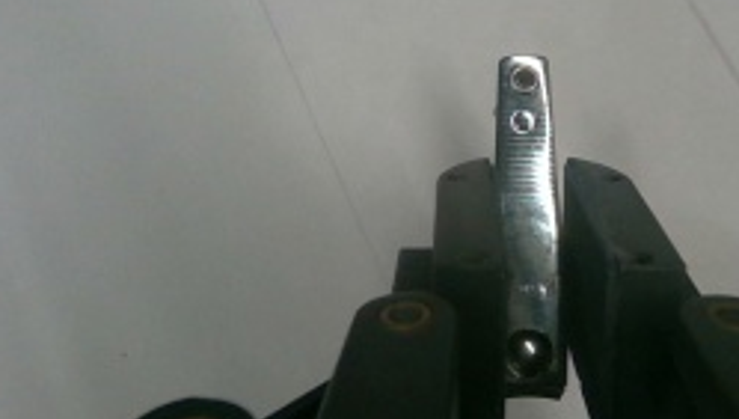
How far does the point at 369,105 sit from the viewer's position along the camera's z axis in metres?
0.149

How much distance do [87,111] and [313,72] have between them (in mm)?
52

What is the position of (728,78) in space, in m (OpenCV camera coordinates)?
(0.083, -0.030, 0.137)

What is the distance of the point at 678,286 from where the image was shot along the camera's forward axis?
0.070m

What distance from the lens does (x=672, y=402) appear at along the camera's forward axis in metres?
0.070

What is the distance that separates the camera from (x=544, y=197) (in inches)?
3.46

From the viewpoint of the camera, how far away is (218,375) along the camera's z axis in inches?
5.60

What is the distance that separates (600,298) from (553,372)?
14mm

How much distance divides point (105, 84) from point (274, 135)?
0.138ft

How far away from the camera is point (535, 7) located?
0.148 metres

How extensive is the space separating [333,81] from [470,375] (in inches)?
3.63

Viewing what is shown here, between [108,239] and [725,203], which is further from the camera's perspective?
[108,239]

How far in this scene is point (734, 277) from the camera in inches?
5.06

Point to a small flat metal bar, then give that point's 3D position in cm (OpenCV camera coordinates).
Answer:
[526,209], at (2.2, 0.0, 8.8)

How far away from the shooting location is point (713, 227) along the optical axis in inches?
5.17

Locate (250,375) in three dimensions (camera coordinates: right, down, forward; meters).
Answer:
(-0.024, 0.035, 0.141)

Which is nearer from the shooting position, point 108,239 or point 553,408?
point 553,408
